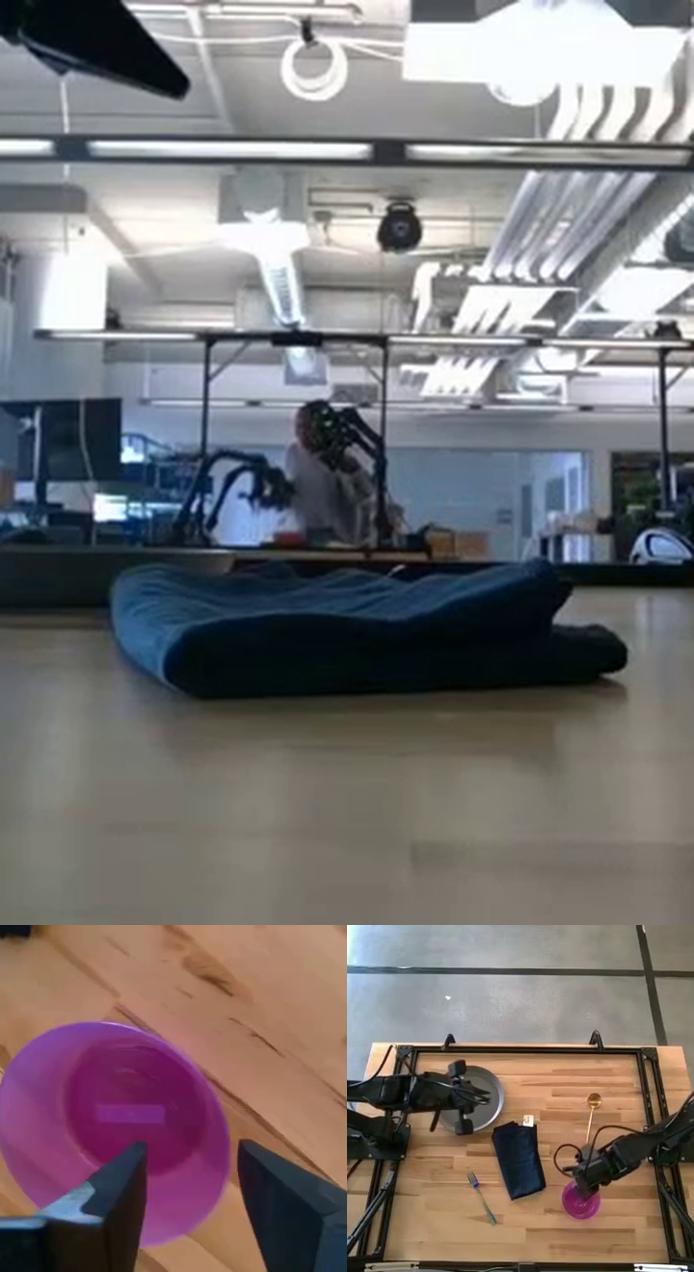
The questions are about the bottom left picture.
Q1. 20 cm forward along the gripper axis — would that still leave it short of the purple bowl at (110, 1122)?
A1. nope

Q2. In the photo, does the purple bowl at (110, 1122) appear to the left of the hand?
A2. yep

